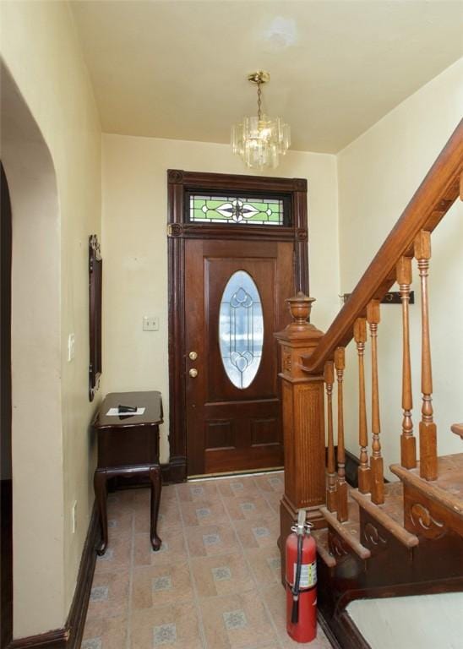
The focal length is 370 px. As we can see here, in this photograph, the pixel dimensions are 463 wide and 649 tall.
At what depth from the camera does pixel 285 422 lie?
6.21 ft

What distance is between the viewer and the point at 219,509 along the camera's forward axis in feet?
8.89

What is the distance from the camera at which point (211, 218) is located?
3303 mm

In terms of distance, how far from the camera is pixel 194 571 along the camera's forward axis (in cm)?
207

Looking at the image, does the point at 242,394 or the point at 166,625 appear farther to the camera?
the point at 242,394

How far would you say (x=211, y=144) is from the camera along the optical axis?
327 cm

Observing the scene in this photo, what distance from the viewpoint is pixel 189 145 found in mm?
3236

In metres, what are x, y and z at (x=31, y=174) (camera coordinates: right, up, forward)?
(-0.76, 0.57, 1.42)

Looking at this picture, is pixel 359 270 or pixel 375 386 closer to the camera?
pixel 375 386

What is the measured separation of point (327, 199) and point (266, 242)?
750 mm

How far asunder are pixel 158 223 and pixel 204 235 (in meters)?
0.40

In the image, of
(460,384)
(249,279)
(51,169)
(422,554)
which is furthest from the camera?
(249,279)

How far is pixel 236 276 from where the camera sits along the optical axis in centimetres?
331

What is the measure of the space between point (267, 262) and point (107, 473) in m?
2.12

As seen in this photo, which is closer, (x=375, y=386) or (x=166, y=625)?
(x=375, y=386)

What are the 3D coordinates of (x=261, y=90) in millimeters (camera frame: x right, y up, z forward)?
(199, 1548, 2480)

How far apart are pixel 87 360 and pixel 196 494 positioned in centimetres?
144

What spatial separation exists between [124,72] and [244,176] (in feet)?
4.27

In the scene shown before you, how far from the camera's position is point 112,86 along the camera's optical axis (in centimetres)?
242

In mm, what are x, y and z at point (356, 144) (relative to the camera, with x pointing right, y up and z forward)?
(1072, 1544, 3219)

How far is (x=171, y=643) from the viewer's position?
5.33 ft

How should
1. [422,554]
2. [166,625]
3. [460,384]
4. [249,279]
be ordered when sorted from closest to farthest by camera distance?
[422,554]
[166,625]
[460,384]
[249,279]

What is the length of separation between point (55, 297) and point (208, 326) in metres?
1.82
